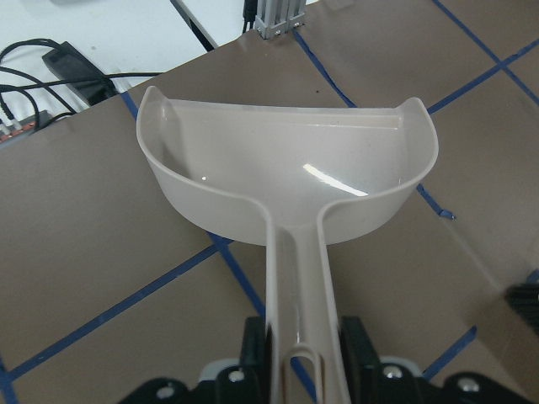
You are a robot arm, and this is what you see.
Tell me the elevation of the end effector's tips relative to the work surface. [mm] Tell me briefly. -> The drop is 264 mm.
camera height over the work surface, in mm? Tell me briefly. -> It's 432 mm up.
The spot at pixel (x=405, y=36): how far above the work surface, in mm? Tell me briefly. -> It's 0 mm up.
